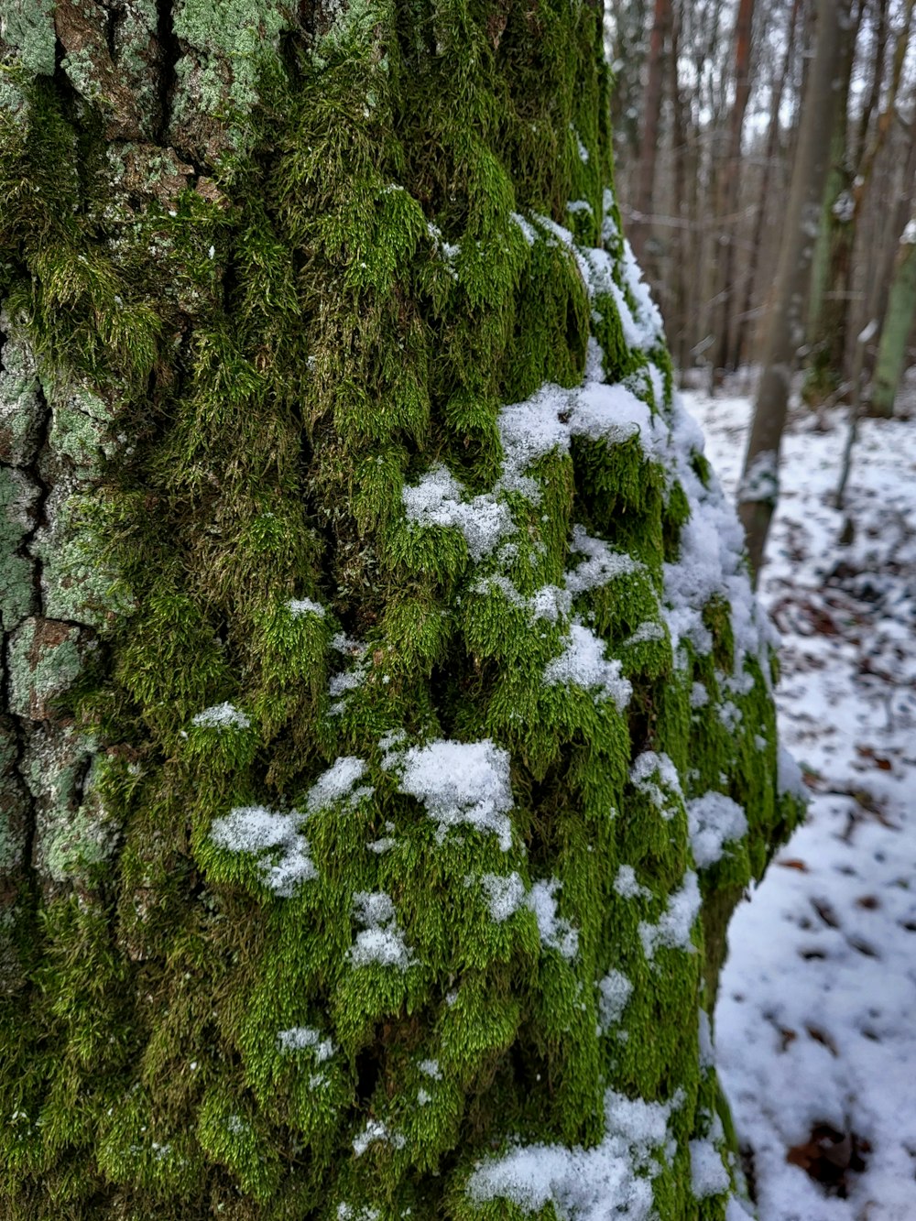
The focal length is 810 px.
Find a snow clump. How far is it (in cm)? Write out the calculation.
Location: (460, 785)
Edges: (391, 751), (508, 811)
Apparent size = sqrt((508 - 391)^2 + (811 - 751)^2) = 131 px
True size ≈ 5.5 cm
Distance = focal length * true size / apparent size = 810 * 5.5 / 131 = 34.0 cm
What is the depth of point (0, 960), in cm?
33.1
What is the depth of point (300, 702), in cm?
33.3
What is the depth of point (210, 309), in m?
0.325
